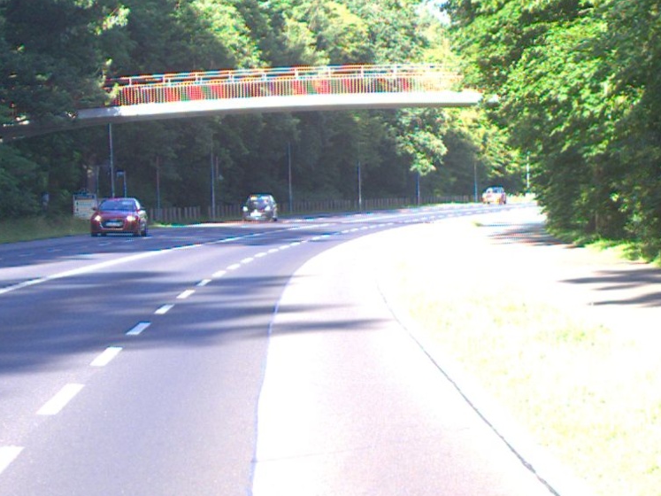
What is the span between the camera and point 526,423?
20.0 metres

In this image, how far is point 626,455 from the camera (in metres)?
17.4

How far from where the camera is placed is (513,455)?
17760 millimetres

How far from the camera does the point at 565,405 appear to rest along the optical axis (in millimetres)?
21170

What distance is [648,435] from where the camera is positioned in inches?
730

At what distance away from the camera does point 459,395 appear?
22809mm

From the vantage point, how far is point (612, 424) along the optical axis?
1924 centimetres
